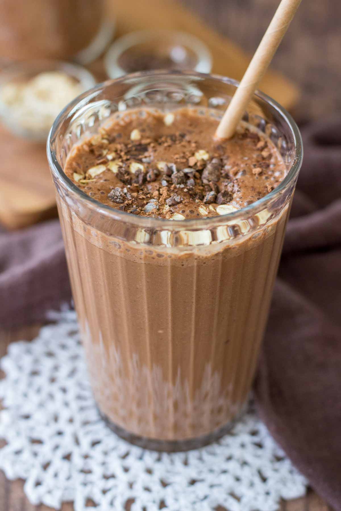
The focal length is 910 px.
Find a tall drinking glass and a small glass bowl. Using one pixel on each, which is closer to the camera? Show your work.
Tall drinking glass: at (170, 276), depth ≈ 30.0 cm
Small glass bowl: at (156, 53), depth ≈ 53.5 cm
Compare the depths: 30.0 < 53.5
Closer to the camera: tall drinking glass
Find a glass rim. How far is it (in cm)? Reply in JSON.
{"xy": [165, 221], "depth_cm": 28.3}
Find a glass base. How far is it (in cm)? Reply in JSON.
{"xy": [172, 443], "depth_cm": 36.7}
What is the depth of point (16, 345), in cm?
39.8
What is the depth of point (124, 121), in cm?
34.4
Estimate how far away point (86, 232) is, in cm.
30.3
